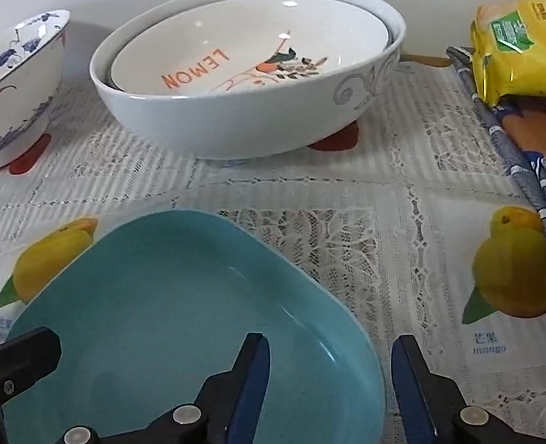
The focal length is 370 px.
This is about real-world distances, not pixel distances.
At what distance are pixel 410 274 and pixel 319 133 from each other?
8.3 cm

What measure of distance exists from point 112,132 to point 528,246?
283 mm

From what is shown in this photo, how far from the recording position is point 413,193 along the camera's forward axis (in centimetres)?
19.0

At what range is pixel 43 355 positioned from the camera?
0.393ft

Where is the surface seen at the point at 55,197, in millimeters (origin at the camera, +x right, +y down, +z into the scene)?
(-147, -19, 222)

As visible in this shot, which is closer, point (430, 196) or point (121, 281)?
point (121, 281)

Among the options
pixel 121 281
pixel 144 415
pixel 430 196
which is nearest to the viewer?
pixel 144 415

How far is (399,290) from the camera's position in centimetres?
15.9

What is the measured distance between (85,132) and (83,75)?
0.12 m

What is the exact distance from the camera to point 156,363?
14.2 centimetres

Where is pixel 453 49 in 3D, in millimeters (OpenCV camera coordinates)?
(159, -163, 290)

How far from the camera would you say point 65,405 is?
0.431 ft

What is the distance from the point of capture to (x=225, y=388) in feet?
0.28

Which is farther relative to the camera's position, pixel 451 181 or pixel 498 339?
pixel 451 181

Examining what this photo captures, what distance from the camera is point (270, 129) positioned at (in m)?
0.17

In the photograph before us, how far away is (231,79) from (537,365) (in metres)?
0.26

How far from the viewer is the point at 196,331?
0.15 meters

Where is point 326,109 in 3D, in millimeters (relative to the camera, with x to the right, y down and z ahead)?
(24, -53, 169)

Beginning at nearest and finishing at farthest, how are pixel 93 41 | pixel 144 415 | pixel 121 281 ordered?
pixel 144 415, pixel 121 281, pixel 93 41

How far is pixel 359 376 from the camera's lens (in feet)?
0.40

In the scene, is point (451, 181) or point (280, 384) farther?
point (451, 181)

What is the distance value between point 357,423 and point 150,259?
0.11m

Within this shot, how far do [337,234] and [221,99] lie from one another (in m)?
0.08
